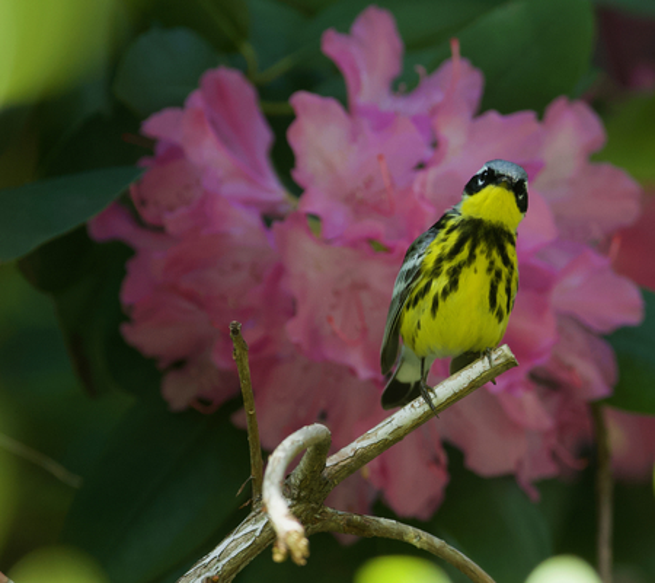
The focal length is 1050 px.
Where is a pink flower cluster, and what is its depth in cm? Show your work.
Pixel: (357, 261)
Endpoints: (117, 204), (636, 322)
Size in pixels = √((636 - 117)² + (322 - 204)²) = 532 px
True size ≈ 22.3 cm
Distance from the camera = focal length × true size / size in pixels = 1050 × 22.3 / 532 = 44.0 cm
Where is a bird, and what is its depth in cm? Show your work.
Pixel: (456, 283)
Endpoints: (389, 408), (514, 163)
Size in pixels = √((514 - 389)² + (408 - 163)²) = 275 px
True size ≈ 9.9 cm
Distance from the camera = focal length × true size / size in pixels = 1050 × 9.9 / 275 = 37.8 cm
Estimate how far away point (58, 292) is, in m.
0.498
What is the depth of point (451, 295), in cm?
38.1
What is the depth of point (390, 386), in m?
0.406
